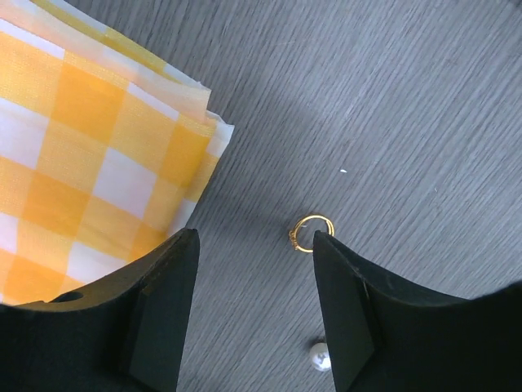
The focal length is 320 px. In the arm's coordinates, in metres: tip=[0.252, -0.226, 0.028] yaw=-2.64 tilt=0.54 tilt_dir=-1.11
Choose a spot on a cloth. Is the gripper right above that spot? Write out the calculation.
Cloth: pixel (108, 167)
Going straight down, the gripper lands at: (254, 223)
Error right in the picture ~ -0.065 m
Error up in the picture ~ 0.032 m
Picture right, in the arm's axes = (cos(yaw), sin(yaw)) = (cos(-2.64), sin(-2.64)) = (-0.877, -0.481)
Picture up, in the arm's axes = (-sin(yaw), cos(yaw)) = (0.481, -0.877)
Move = error right * picture right + error up * picture up = -0.065 * (-0.877, -0.481) + 0.032 * (0.481, -0.877) = (0.072, 0.003) m
Target = tip + move = (0.252, -0.226) + (0.072, 0.003) = (0.324, -0.223) m
Distance to move = sqrt(0.072**2 + 0.003**2) = 0.072 m
Lined up (within 0.02 m)? 0.072 >= 0.02, so no
